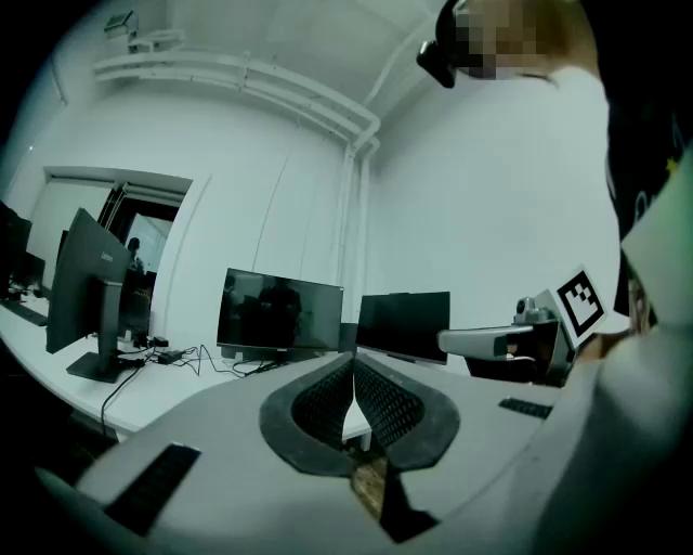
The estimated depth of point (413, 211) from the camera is 120.7 cm.
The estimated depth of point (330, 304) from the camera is 89.3 cm.
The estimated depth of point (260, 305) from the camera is 72.2 cm.
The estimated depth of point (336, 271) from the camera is 110.3 cm.
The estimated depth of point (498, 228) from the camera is 69.5 cm.
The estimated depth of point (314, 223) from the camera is 119.2 cm.
